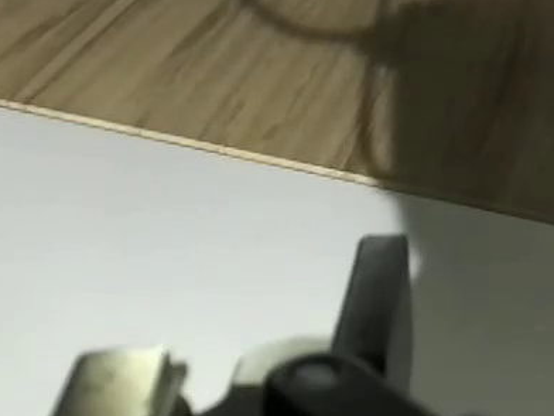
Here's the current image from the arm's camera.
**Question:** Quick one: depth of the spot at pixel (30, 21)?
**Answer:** 93.6 centimeters

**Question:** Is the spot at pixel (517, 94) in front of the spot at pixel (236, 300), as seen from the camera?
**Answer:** No

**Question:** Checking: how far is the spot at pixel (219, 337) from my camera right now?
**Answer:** 63.7 centimeters

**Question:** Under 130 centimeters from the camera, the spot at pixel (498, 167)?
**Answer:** Yes

